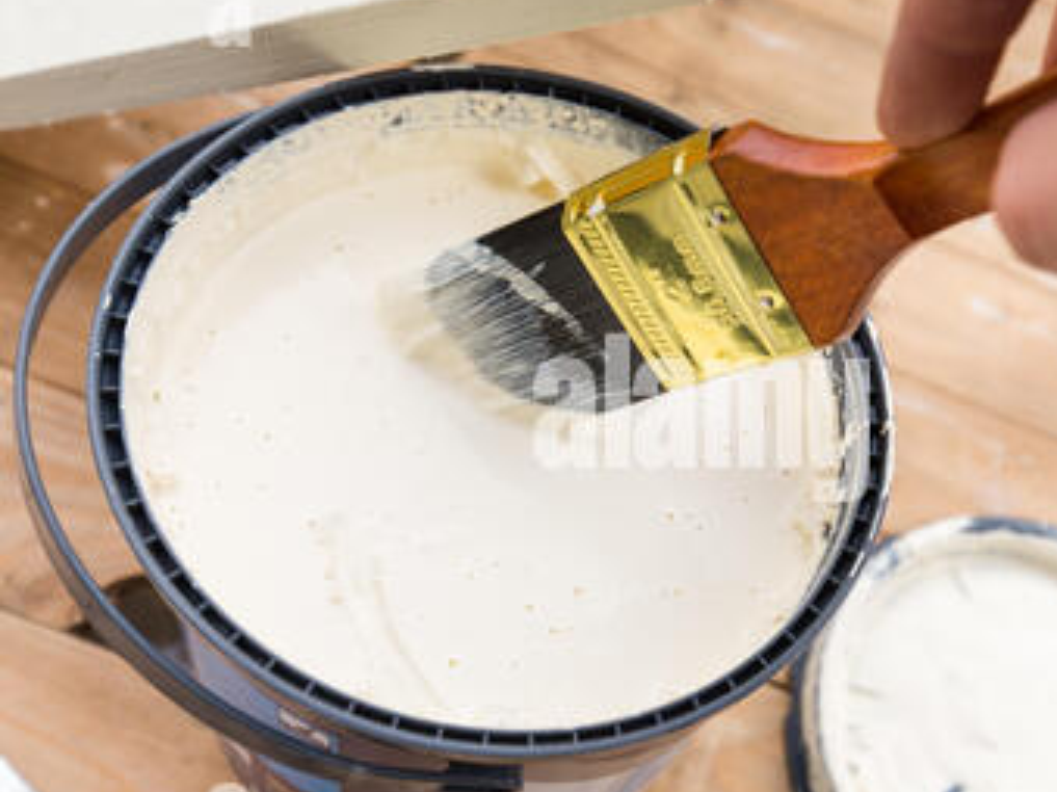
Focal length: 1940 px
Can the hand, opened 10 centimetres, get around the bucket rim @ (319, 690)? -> no
